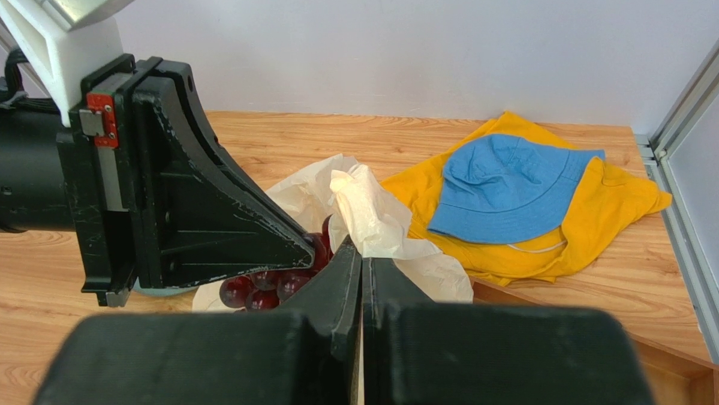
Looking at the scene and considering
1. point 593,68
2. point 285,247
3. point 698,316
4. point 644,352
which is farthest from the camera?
point 593,68

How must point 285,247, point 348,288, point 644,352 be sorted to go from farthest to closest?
point 644,352 > point 285,247 > point 348,288

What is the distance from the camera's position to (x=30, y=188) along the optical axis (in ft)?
0.496

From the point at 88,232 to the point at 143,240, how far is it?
22 mm

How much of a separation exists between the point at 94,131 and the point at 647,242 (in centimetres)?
64.2

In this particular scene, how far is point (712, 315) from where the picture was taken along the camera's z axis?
511mm

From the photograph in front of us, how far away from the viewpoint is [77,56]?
0.444 ft

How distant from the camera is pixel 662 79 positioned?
58.9 centimetres

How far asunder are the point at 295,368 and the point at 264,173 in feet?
2.235

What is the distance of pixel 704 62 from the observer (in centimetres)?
55.3

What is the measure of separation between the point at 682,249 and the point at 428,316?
67.4cm

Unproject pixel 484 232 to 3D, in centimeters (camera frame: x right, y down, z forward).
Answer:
(17.9, 4.3, 55.1)

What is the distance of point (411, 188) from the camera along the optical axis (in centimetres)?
62.6

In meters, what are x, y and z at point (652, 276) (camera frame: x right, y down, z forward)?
(0.388, 0.098, 0.505)

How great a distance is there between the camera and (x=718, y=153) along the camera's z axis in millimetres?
552

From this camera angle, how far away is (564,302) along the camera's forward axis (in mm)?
497

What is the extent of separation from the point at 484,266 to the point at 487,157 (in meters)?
0.185

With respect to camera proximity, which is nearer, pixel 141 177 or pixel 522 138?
pixel 141 177

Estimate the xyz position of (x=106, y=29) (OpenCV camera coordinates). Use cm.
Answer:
(-10.0, -6.8, 15.1)

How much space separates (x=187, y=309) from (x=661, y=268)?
654 millimetres

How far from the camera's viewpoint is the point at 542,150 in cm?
61.4

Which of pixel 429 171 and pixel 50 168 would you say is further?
pixel 429 171

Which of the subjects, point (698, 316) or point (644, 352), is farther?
point (698, 316)
